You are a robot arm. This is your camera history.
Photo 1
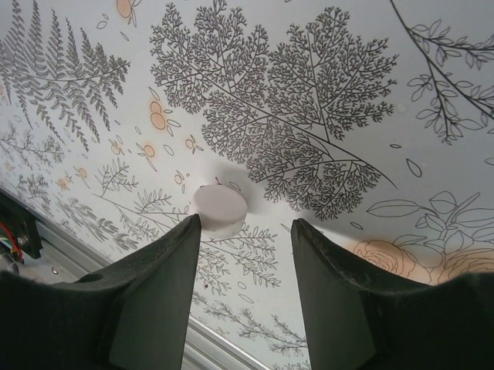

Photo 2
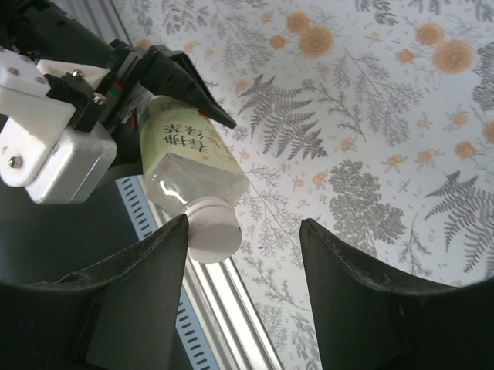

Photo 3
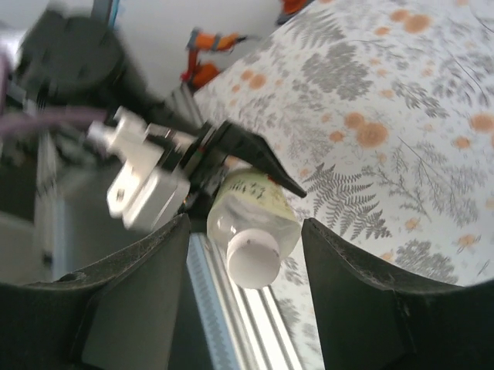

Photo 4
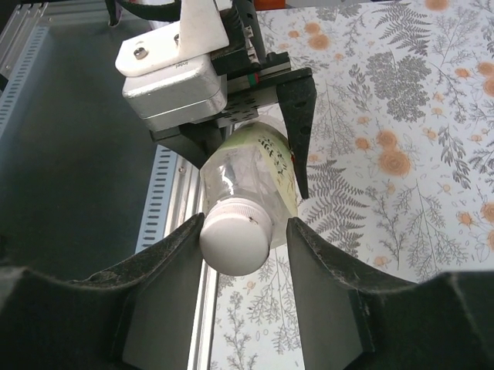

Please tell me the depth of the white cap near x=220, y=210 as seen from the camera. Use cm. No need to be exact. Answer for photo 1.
About 16 centimeters
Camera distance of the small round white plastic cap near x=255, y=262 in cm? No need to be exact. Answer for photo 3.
About 16 centimeters
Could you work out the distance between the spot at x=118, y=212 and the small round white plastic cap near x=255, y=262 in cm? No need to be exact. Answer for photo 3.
About 9 centimeters
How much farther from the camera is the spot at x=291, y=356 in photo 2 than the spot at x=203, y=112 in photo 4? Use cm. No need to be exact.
27 centimeters
